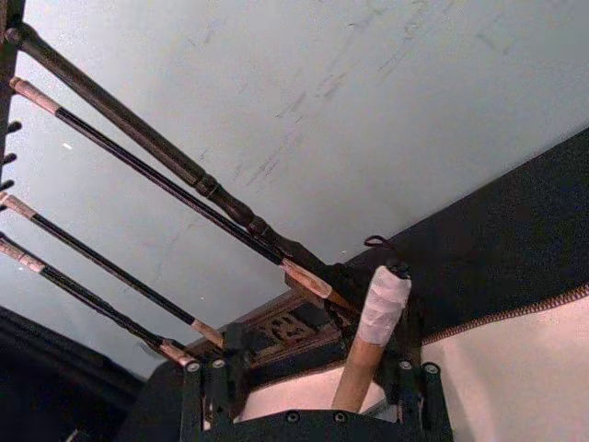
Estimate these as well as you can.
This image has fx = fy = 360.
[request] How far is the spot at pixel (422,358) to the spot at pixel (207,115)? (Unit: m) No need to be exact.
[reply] ~0.30 m
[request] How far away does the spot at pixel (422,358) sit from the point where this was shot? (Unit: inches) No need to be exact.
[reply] ~11 in
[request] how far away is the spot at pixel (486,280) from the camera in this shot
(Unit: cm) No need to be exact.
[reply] ~27 cm
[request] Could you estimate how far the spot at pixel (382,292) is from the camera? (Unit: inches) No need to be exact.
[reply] ~6 in
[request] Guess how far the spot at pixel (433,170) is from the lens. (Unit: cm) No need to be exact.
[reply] ~36 cm
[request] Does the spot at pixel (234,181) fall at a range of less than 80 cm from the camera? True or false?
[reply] true
